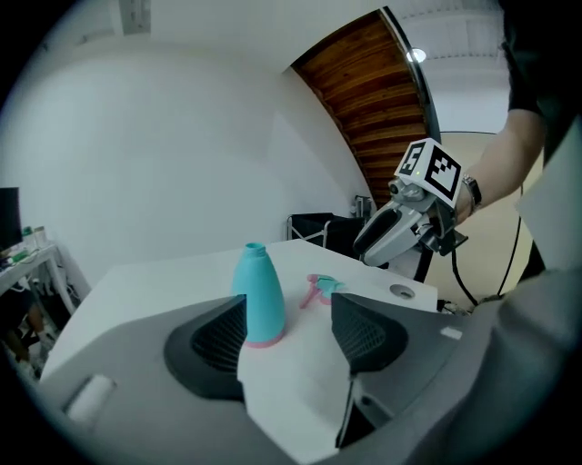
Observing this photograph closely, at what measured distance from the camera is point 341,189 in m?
1.923

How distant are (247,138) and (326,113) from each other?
1.286 metres

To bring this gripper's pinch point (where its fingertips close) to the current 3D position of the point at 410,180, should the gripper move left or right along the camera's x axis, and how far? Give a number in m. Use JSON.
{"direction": "right", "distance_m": 0.147}

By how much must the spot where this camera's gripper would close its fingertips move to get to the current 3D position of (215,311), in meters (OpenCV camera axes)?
(-0.047, -0.012, -0.051)

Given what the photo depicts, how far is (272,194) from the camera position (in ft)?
4.166

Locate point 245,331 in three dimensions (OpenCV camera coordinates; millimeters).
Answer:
(-34, 73, 82)

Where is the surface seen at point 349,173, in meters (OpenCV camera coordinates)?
(0.928, -0.916, 2.011)

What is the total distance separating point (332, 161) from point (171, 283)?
2008 millimetres

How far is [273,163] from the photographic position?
1.217m

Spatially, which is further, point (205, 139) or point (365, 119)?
point (365, 119)

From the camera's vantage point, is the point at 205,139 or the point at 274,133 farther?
the point at 274,133

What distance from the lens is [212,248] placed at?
1005 millimetres

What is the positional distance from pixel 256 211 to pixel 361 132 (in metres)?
1.981

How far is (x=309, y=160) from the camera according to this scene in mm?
1476

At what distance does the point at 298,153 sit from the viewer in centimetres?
137.1

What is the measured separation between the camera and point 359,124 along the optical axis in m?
1.533

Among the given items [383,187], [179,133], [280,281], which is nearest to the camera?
[280,281]

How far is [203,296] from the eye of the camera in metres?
0.244

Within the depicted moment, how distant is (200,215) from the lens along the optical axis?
2.992 ft

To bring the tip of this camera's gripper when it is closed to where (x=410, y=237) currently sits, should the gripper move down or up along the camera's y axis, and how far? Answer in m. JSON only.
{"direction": "up", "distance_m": 0.045}

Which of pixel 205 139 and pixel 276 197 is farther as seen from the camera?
pixel 276 197

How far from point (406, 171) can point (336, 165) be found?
191.2cm

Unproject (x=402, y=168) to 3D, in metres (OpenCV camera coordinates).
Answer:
(0.164, -0.093, 0.160)

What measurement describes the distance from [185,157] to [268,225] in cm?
89.4

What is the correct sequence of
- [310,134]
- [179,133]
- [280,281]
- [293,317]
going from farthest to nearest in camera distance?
[310,134]
[179,133]
[280,281]
[293,317]

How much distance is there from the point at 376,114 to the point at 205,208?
7.555ft

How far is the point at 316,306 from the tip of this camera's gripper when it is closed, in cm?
17.2
